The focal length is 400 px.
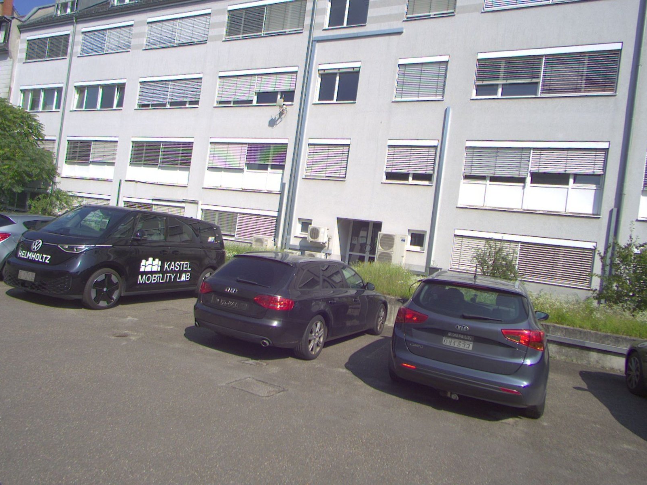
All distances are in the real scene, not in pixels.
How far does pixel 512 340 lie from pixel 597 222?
36.2 feet

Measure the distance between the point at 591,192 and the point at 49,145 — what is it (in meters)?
27.6

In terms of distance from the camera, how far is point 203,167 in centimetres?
1899

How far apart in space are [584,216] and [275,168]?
13101 millimetres

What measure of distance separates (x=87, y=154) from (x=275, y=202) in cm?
1515

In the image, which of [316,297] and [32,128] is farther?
[32,128]

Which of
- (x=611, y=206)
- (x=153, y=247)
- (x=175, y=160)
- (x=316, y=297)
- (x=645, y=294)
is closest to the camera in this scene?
(x=316, y=297)

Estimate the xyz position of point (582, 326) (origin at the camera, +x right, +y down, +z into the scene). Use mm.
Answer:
(5409, 1685, 8316)

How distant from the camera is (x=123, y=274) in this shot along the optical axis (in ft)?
24.8

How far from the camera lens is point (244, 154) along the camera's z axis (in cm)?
1829

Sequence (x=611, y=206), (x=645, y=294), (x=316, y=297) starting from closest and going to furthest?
1. (x=316, y=297)
2. (x=645, y=294)
3. (x=611, y=206)

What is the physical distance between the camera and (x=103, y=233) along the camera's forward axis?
7.25 metres

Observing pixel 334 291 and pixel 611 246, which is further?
pixel 611 246

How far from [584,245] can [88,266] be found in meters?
13.6

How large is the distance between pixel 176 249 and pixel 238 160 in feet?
34.2

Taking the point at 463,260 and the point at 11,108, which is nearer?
the point at 463,260

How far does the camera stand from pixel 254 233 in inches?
696

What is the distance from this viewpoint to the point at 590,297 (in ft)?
34.8

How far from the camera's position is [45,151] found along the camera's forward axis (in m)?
20.7

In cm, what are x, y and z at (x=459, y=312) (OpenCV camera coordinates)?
(144, 72, 425)

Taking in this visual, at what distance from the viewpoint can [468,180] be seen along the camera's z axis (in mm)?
14394

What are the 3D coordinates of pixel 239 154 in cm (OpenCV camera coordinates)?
(-388, -389, 1837)

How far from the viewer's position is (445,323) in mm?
4256
